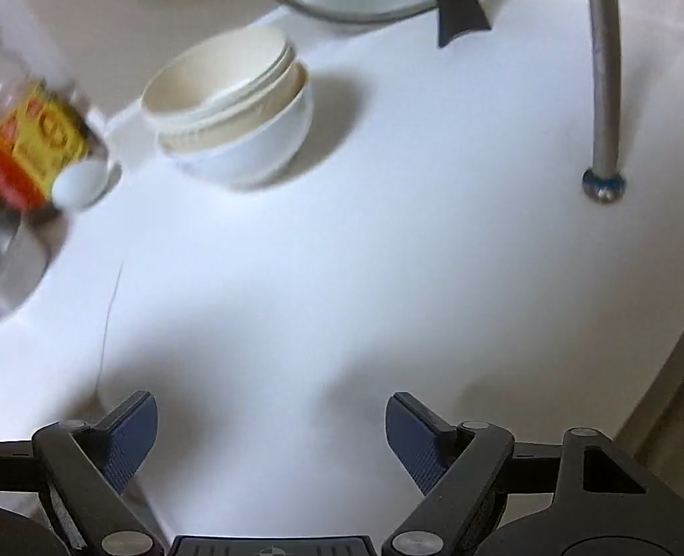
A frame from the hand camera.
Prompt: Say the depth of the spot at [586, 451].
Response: About 8.3 centimeters.

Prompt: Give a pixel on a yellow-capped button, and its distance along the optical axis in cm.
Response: No yellow-capped button in this image.

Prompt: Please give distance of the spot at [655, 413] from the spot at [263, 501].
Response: About 19.7 centimeters.

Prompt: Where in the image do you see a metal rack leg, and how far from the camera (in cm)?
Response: [601, 22], 20.1 centimeters

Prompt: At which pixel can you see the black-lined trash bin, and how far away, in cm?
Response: Not in this picture.

